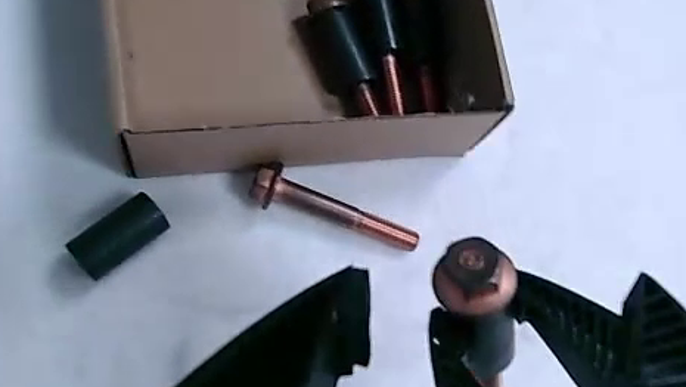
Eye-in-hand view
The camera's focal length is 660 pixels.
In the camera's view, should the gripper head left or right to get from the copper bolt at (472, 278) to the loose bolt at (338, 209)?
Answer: left
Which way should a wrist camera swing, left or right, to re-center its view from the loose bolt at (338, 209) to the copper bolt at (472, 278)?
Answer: right
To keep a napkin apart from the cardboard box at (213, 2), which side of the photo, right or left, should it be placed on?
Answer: right
